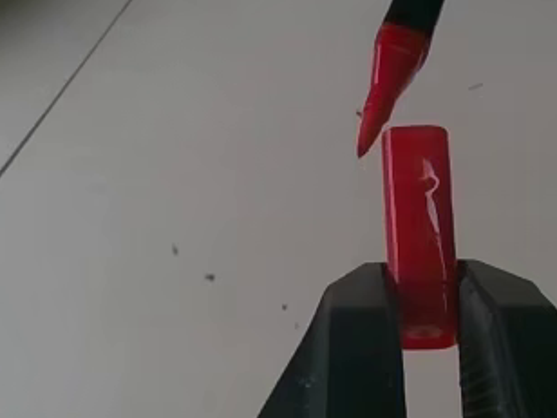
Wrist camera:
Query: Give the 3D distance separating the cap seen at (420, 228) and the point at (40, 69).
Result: Around 12.4 inches
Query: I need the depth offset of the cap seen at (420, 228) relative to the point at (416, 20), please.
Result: Around -1.5 inches
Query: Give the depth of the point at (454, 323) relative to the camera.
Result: Around 3.8 inches
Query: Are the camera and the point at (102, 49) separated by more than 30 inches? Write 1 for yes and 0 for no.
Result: 0
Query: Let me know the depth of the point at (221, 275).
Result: Around 8.7 inches
